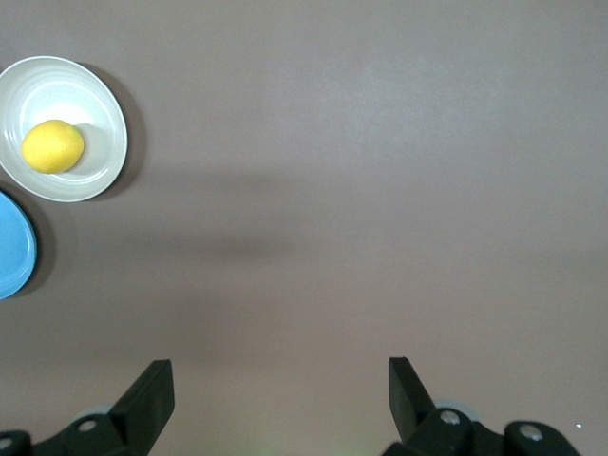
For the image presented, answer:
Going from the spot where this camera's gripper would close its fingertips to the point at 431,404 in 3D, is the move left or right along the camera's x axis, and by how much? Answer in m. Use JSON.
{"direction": "right", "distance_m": 0.051}

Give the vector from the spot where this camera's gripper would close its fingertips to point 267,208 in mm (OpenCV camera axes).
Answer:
(-48, -91, 390)

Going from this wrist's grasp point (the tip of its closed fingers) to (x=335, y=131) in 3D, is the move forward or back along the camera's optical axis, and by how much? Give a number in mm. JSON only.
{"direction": "forward", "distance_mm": 360}

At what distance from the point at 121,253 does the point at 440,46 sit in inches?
22.01

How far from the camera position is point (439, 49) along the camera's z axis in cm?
49.4

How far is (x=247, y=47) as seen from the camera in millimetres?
499

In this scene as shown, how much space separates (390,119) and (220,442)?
0.622 m

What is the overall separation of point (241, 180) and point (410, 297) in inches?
12.62

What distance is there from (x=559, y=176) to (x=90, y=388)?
83.5cm

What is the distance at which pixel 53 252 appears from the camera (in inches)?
22.84

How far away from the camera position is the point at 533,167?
20.81 inches

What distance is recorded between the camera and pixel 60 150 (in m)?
0.489

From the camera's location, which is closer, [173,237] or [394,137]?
[394,137]

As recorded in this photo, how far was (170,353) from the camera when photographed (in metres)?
0.618

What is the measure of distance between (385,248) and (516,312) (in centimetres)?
24.0

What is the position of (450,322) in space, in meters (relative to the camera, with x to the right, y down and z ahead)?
(0.233, 0.150, 0.591)

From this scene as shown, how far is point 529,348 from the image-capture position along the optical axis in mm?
599

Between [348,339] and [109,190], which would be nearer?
[109,190]

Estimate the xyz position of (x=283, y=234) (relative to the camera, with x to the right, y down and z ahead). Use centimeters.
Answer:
(-3.5, 0.7, 56.3)

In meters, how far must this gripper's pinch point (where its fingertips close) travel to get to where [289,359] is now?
0.478

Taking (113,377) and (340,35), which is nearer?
(340,35)

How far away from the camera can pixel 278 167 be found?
0.538m

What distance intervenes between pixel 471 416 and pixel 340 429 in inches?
9.03

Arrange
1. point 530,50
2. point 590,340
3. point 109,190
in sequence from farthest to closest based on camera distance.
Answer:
point 590,340, point 109,190, point 530,50

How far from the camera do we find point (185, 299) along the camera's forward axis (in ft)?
1.947

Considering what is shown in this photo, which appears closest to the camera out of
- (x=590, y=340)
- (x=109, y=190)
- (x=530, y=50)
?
(x=530, y=50)

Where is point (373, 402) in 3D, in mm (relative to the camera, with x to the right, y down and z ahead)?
(116, 298, 631)
